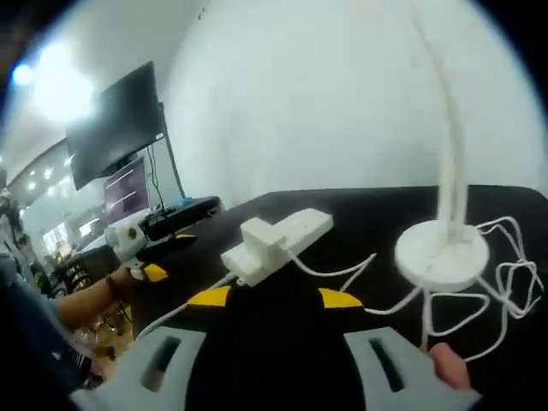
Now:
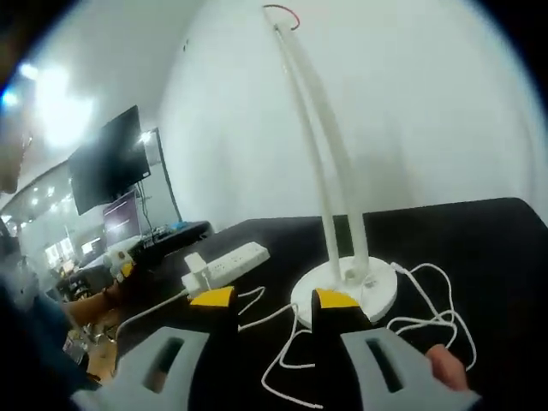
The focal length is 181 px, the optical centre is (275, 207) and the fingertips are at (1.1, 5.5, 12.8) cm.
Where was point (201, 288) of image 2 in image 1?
[266, 267]
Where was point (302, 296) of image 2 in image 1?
[416, 258]
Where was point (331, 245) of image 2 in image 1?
[446, 203]
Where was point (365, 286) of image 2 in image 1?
[466, 242]
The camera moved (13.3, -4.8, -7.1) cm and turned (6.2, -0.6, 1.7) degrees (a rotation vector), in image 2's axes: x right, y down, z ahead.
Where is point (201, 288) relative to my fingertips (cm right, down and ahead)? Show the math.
Match in image 1: (266, 267)
Lens distortion: too large to triangulate
Estimated depth ≈ 30.1 cm
Right of the camera ≈ -14.2 cm
Down from the camera ≈ 15.7 cm
Offset = (right, down, depth) - fingertips = (-14.2, 15.7, 30.1) - (1.1, 5.5, 12.8) = (-15.3, 10.2, 17.3) cm
Would closing now pinch that exact spot? no
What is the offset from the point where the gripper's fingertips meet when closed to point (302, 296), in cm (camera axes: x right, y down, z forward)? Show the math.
Match in image 1: (416, 258)
Lens distortion: too large to triangulate
Estimated depth ≈ 22.3 cm
Right of the camera ≈ 3.7 cm
Down from the camera ≈ 12.2 cm
Offset = (right, down, depth) - fingertips = (3.7, 12.2, 22.3) - (1.1, 5.5, 12.8) = (2.6, 6.7, 9.5) cm
Would closing now pinch that exact spot? no
